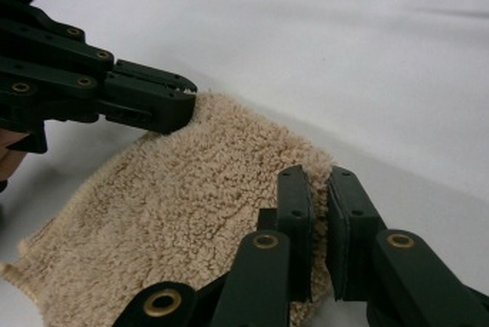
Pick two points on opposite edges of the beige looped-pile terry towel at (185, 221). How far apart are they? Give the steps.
Physical size ~ 11.8 cm
Edges: (46, 325), (299, 137)
Size in pixels = sqrt((299 - 46)**2 + (325 - 137)**2) = 315 px
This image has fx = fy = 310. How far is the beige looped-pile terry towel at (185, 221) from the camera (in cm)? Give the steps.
Depth = focal length * physical size / size in pixels = 310 * 11.8 / 315 = 11.6 cm
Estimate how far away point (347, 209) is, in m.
0.076
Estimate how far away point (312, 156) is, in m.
0.114
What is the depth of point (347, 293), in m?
0.078
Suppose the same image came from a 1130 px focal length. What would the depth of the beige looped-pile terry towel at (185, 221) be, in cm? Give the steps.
Depth = focal length * physical size / size in pixels = 1130 * 11.8 / 315 = 42.3 cm
